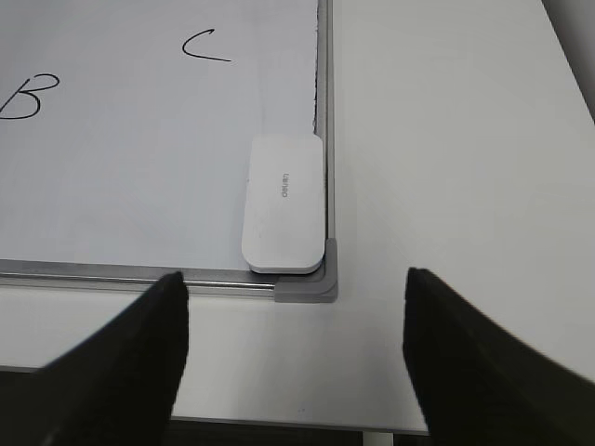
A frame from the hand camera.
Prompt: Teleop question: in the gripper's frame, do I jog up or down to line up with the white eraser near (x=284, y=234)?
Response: down

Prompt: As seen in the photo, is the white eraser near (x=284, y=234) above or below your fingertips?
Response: above

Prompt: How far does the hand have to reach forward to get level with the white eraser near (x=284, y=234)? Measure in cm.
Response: 19.2 cm

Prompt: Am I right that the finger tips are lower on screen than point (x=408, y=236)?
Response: yes

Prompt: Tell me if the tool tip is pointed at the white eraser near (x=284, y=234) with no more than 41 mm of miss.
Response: no

